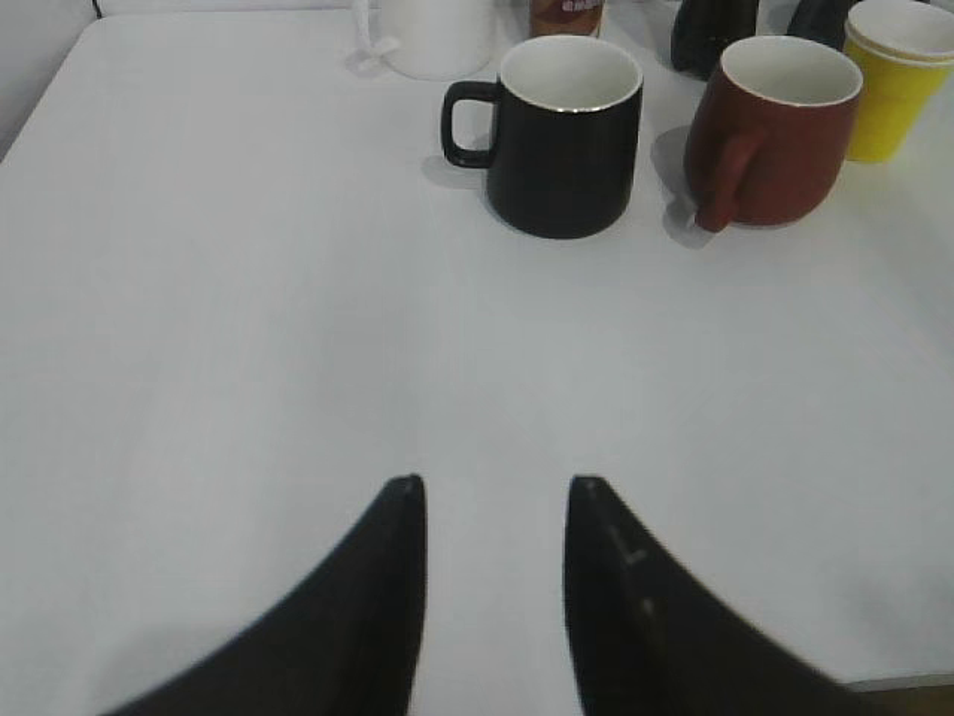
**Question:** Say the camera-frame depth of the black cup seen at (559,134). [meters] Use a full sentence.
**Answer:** The black cup seen at (559,134) has a depth from the camera of 0.386 m.

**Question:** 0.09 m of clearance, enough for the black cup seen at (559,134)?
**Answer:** No

